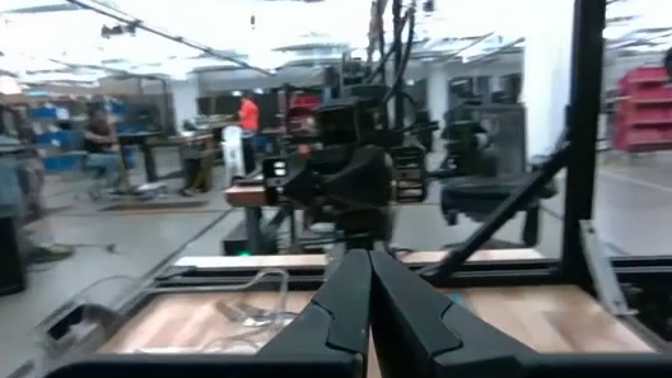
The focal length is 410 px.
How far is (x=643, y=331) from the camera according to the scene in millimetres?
540

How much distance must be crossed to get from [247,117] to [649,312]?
4842 mm

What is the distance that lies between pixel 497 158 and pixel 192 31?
12.993 ft

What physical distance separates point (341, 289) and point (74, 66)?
5996mm

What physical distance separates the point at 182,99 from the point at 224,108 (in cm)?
53.6

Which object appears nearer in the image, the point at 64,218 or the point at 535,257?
the point at 535,257

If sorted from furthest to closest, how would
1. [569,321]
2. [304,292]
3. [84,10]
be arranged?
1. [84,10]
2. [304,292]
3. [569,321]

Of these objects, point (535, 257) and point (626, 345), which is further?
point (535, 257)

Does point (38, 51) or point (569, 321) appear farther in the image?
point (38, 51)

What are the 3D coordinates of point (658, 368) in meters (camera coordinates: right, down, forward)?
(0.028, 0.015, 0.035)

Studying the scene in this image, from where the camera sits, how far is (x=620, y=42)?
466.9 centimetres

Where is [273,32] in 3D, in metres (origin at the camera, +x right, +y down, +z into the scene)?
(-0.778, -1.927, 5.109)

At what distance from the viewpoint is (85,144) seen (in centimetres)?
512.7

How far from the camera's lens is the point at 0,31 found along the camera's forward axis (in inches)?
185.17

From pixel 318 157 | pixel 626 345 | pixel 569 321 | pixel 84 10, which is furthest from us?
pixel 84 10

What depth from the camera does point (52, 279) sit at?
3.156 meters

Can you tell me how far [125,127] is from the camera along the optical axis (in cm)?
518.5

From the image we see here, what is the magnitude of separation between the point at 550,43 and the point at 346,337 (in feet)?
16.718

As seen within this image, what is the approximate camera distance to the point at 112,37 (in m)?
4.951

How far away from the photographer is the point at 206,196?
537.6 centimetres

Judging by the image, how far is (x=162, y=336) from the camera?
59.1 cm

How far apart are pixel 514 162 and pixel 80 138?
4.973 metres

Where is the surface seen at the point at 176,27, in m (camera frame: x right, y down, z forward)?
(-1.951, -1.971, 5.036)
